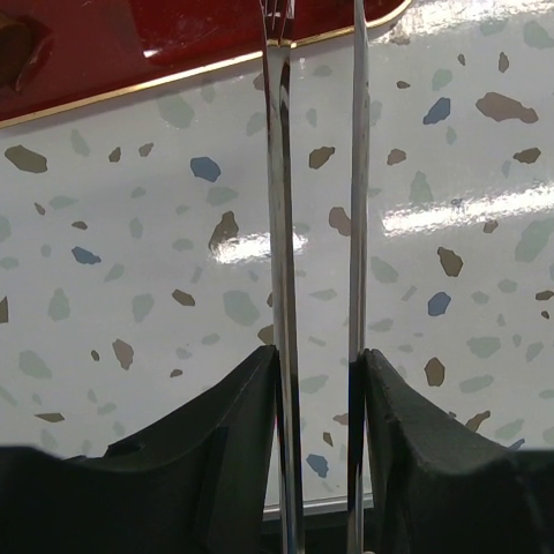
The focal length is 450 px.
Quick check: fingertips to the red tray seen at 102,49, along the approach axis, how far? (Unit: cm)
~14.0 cm
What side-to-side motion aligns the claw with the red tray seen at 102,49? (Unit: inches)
left 4.1 in
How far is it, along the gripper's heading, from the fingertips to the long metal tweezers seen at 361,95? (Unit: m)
~0.129 m
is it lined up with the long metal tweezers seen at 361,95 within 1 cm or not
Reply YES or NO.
NO
